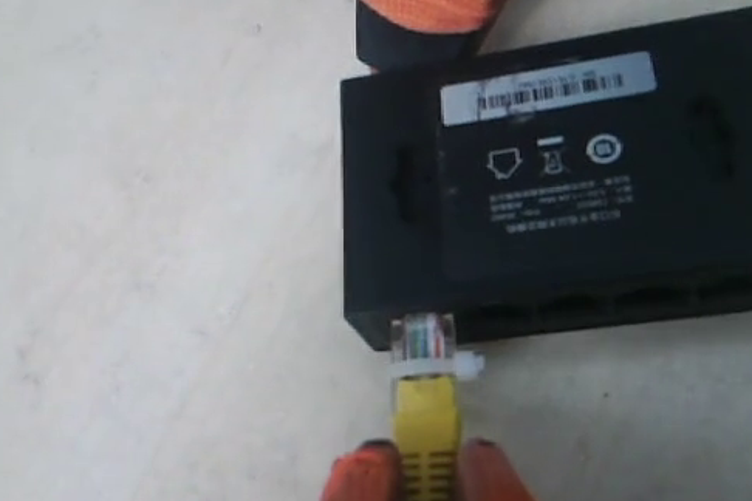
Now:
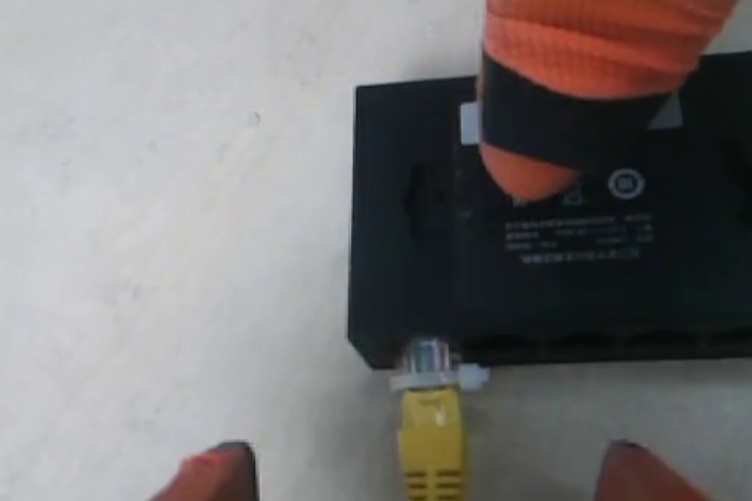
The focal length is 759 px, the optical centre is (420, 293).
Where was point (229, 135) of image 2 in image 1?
[233, 43]
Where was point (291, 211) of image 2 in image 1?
[283, 106]
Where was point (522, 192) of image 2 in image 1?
moved
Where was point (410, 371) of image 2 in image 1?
moved
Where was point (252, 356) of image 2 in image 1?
[243, 229]
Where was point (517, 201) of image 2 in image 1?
moved
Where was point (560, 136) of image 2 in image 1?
moved
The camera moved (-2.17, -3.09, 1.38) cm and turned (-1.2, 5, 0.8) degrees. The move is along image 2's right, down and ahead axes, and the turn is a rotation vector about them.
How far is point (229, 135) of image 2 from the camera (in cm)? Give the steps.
In image 1: (233, 43)
Lens distortion: small
Corrected for the turn = (233, 43) rotated by (1.2, -5, -0.8) degrees = (156, 22)
Shift in y = 22 − 135 = -113 px
Pixels from centre = 22 − 293 = -271 px
Depth = (focal length × move down − pixels from centre × move ahead) ÷ shift = (759 × (-3.09) − (-271) × 1.38) ÷ (-113) = (-2345.31 − (-373.98)) ÷ (-113) = -1971.33 ÷ (-113) = 17.4 cm
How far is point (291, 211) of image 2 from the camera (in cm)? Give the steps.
In image 1: (283, 106)
Lens distortion: small
Corrected for the turn = (283, 106) rotated by (1.2, -5, -0.8) degrees = (210, 88)
Shift in y = 88 − 211 = -123 px
Pixels from centre = 88 − 293 = -205 px
Depth = (focal length × move down − pixels from centre × move ahead) ÷ shift = (759 × (-3.09) − (-205) × 1.38) ÷ (-123) = (-2345.31 − (-282.9)) ÷ (-123) = -2062.41 ÷ (-123) = 16.8 cm
